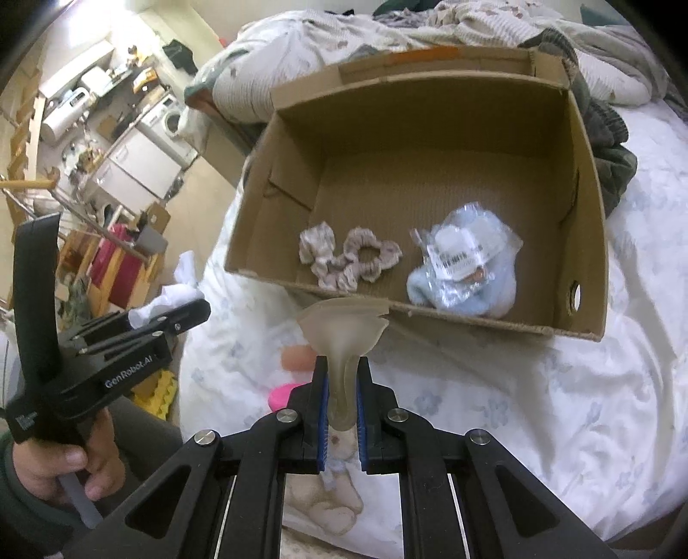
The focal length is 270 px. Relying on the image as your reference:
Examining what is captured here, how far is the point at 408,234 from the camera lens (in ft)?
0.80

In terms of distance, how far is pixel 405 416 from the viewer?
74 millimetres

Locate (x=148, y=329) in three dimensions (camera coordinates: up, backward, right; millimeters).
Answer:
(-19, -131, -119)

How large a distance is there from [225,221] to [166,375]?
953 millimetres

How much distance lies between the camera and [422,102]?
176 millimetres

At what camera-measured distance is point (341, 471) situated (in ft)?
0.63

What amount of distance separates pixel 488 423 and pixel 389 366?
0.321 feet

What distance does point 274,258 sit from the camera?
26.8 cm

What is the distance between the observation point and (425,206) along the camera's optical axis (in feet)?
0.79

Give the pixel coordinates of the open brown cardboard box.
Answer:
[589,241]

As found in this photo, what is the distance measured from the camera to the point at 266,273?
0.26 m

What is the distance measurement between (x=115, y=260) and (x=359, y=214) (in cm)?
161.6

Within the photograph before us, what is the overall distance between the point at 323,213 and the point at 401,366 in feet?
0.63

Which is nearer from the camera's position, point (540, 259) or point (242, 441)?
point (242, 441)

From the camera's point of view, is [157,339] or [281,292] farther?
[281,292]

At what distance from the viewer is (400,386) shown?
0.21m

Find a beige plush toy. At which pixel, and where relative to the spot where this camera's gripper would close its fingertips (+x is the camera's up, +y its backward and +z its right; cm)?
(327, 508), offset (-14.8, -4.9, -1.4)

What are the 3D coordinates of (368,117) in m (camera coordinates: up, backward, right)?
(0.178, -0.216, 0.027)

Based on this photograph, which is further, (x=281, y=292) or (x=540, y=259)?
(x=281, y=292)

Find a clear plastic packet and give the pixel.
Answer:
(465, 275)
